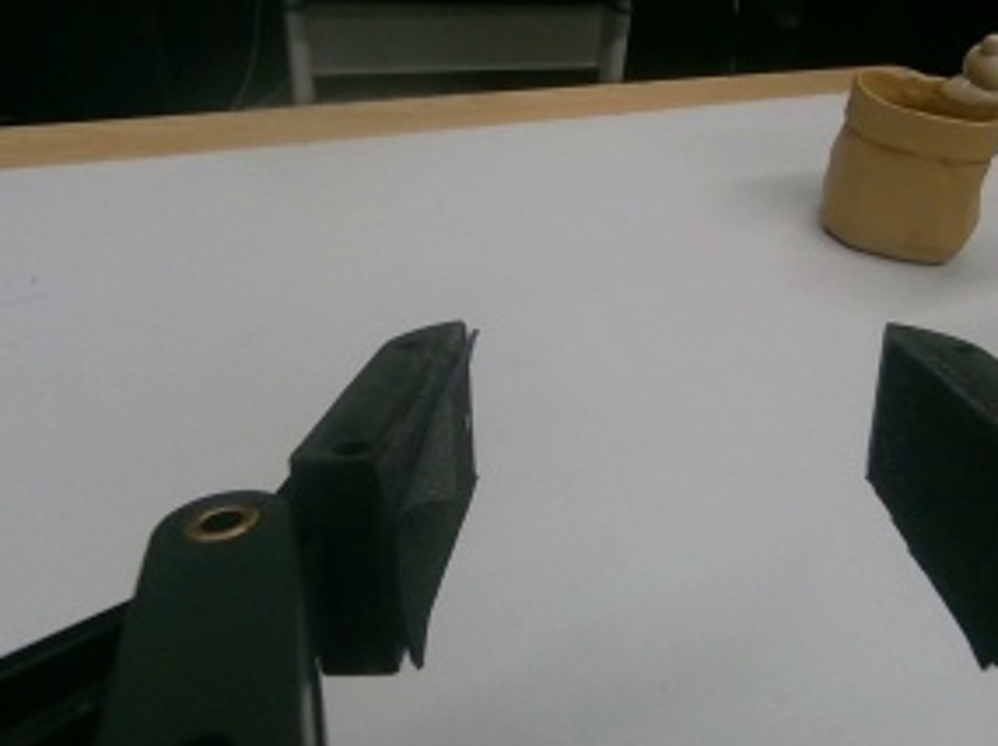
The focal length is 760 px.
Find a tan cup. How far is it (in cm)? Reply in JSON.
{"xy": [915, 152], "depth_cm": 36.0}
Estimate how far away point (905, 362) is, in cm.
9.3
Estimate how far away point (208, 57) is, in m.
1.631
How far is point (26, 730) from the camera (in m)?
0.059
